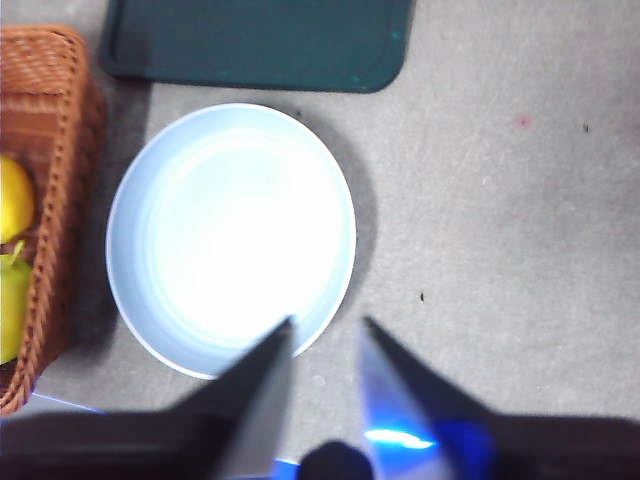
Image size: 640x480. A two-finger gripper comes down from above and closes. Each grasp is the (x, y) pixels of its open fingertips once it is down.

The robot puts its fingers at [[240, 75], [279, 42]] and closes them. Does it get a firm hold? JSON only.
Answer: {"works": false, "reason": "misses"}

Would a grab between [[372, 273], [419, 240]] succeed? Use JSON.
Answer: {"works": false, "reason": "misses"}

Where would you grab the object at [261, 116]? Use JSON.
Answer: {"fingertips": [[312, 184], [356, 151]]}

